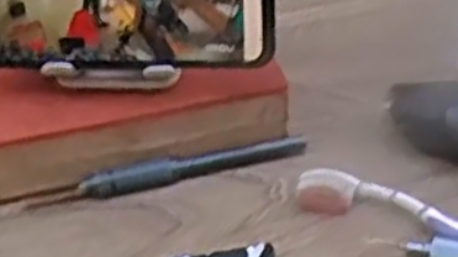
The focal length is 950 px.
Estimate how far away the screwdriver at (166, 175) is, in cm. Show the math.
Edges: (30, 204), (308, 141)
Actual size across the line of sight ≈ 15.1 cm
Size in pixels = √((308 − 30)² + (204 − 141)²) = 285 px
Distance = focal length × actual size / size in pixels = 950 × 15.1 / 285 = 50.3 cm
